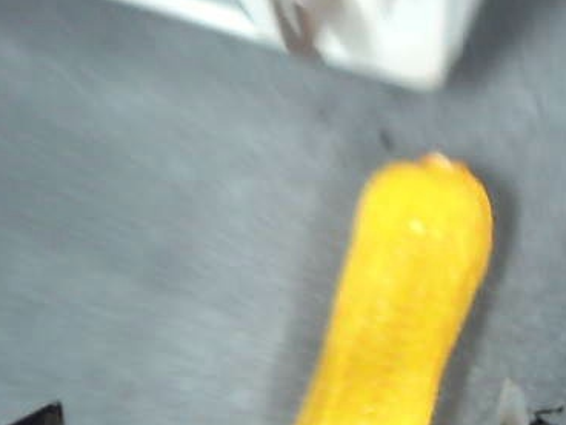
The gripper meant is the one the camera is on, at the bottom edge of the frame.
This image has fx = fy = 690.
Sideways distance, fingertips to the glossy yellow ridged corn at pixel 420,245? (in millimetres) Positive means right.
37

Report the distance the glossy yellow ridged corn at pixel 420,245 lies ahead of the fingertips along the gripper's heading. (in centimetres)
7.1

